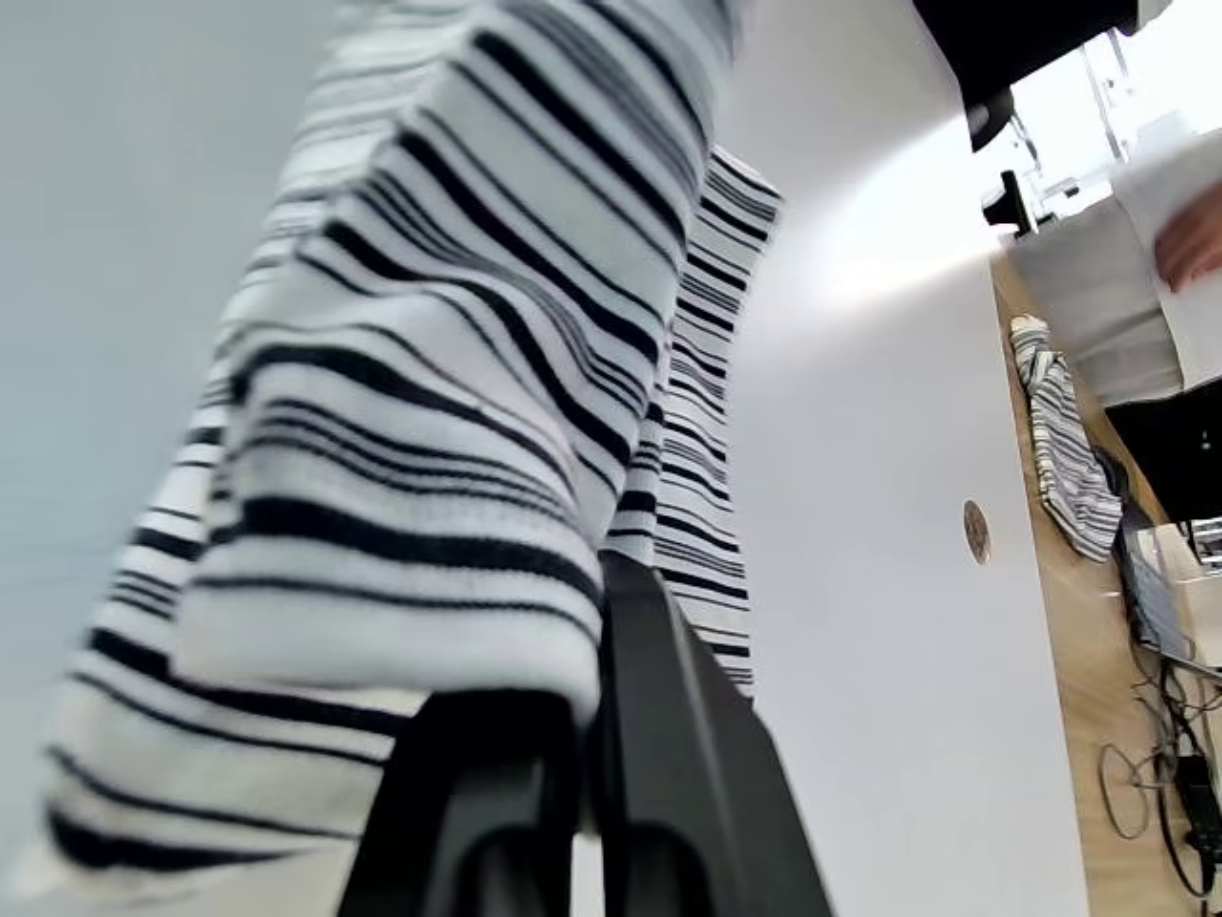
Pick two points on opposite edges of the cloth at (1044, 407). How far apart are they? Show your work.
Real size ≈ 27.0 cm
Edges: (1012, 323), (1104, 560)
Size in the image = sqrt((1104 - 1012)^2 + (560 - 323)^2) = 254 px
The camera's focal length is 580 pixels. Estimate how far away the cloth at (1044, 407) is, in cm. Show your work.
Distance = focal length * real size / size in the image = 580 * 27.0 / 254 = 61.7 cm
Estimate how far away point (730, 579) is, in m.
0.202
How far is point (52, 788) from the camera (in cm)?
10.1
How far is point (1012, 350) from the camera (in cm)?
58.8
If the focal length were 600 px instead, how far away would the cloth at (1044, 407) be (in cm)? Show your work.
Distance = focal length * real size / size in the image = 600 * 27.0 / 254 = 63.8 cm
